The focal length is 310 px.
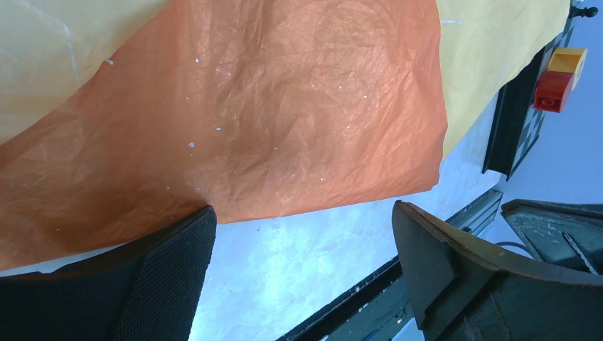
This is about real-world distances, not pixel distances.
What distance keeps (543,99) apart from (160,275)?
0.513m

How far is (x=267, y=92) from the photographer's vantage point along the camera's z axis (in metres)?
0.153

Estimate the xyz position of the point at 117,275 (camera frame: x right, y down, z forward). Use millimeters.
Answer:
(-45, 25, 73)

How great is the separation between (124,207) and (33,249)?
0.098 feet

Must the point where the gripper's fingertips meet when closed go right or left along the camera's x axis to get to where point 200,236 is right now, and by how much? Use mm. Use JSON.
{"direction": "left", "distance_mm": 44}

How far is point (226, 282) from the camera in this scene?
0.582 ft

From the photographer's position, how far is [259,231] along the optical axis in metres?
0.182

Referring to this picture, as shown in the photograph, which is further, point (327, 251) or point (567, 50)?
point (567, 50)

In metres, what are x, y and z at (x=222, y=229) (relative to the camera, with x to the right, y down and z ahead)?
(-0.045, 0.031, 0.162)

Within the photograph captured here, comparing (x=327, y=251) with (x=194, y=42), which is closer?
(x=194, y=42)

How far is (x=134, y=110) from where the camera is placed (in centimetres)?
11.2

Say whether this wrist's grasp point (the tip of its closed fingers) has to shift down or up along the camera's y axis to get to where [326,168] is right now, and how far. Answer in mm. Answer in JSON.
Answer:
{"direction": "up", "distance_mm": 20}

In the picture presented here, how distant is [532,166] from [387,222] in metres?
0.526

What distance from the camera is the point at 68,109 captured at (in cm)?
9.9

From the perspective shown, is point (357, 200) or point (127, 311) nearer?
point (127, 311)

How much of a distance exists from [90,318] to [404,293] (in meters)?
0.404

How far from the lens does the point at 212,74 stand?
5.12 inches

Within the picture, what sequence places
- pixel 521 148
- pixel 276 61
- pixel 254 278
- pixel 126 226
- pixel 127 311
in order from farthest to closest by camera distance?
pixel 521 148, pixel 254 278, pixel 276 61, pixel 126 226, pixel 127 311

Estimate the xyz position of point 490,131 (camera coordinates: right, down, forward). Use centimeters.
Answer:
(27.7, -5.8, 46.0)

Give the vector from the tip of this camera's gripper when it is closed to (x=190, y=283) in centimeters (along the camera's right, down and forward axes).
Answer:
(-4.4, 2.4, -3.3)

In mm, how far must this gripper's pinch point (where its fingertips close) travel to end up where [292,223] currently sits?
56

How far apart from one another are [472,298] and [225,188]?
115 mm

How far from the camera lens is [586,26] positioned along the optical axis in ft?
1.780

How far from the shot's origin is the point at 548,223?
0.201 meters

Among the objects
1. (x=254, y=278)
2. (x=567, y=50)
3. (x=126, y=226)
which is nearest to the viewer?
(x=126, y=226)

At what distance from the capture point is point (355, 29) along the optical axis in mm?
169

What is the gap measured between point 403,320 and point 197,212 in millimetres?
405
